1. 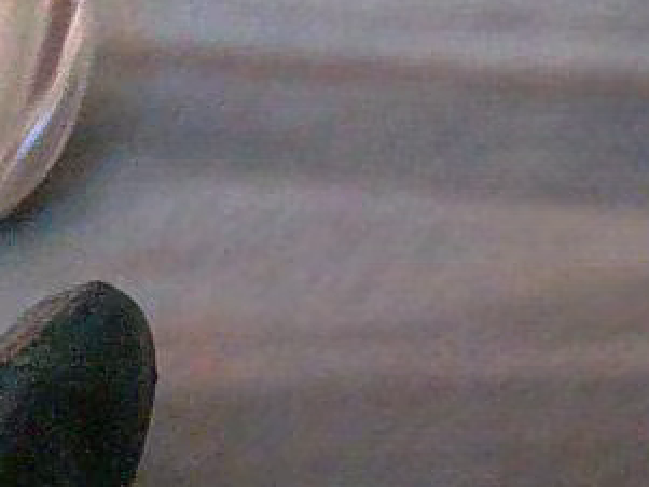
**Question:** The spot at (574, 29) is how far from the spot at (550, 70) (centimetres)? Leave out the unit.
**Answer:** 1.8

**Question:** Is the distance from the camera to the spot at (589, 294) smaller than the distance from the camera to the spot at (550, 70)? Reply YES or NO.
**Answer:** YES.

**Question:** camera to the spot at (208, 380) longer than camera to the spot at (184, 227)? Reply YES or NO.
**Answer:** NO.

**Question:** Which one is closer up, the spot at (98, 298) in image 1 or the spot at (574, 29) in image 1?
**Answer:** spot at (98, 298) in image 1

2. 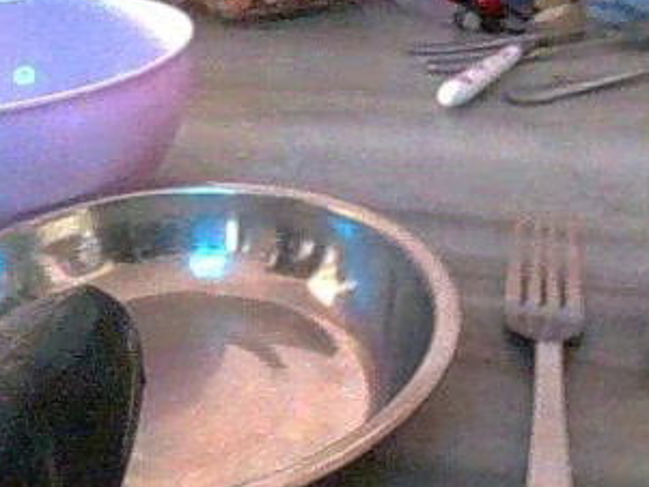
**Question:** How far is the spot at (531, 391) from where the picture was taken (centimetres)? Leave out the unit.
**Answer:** 22.5

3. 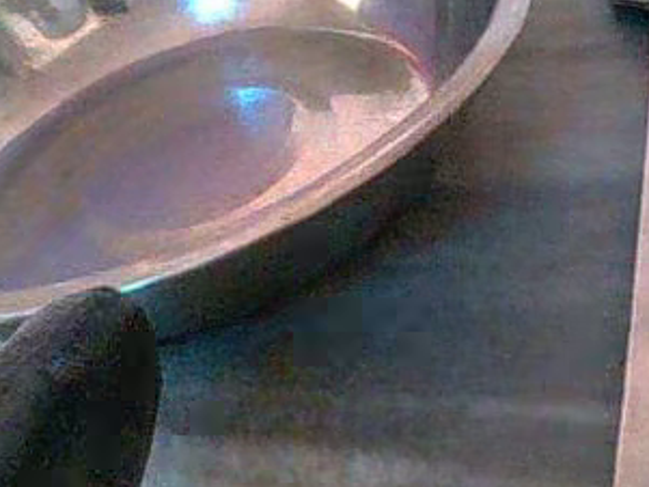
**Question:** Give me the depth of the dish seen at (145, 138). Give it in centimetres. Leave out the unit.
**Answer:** 20.5

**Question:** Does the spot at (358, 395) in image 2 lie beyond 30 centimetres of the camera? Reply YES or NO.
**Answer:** NO.

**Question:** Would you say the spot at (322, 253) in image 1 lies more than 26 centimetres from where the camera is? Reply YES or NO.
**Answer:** NO.

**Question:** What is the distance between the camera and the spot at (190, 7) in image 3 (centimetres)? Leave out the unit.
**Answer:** 22.1

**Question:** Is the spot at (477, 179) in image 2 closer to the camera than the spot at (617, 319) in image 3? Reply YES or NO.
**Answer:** NO.

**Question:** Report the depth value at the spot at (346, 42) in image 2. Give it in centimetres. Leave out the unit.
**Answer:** 51.2

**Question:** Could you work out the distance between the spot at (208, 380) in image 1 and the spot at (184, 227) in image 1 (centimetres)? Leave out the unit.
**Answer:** 3.1

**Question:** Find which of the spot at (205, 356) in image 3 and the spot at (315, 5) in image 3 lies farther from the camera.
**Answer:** spot at (315, 5) in image 3

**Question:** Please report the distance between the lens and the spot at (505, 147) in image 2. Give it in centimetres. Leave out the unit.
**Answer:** 36.7

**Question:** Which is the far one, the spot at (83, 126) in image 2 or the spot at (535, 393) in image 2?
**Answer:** spot at (83, 126) in image 2

